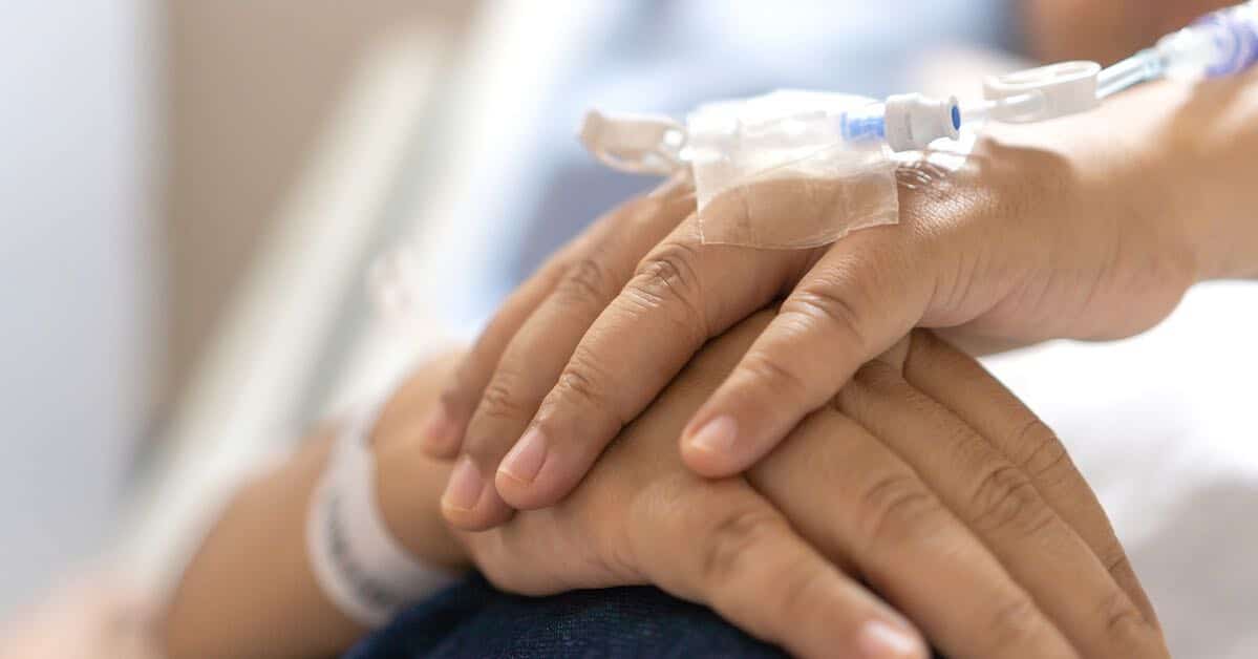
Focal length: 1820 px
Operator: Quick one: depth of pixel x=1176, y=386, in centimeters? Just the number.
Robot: 45.4
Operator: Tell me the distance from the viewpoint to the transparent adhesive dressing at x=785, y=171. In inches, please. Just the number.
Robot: 15.5
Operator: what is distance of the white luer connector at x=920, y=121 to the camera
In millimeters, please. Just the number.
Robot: 385
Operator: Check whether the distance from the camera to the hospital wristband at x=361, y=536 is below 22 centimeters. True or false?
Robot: False.
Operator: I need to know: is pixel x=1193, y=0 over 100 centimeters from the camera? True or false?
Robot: False.
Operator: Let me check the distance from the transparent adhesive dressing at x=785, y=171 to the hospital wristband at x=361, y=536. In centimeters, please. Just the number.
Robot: 14.8
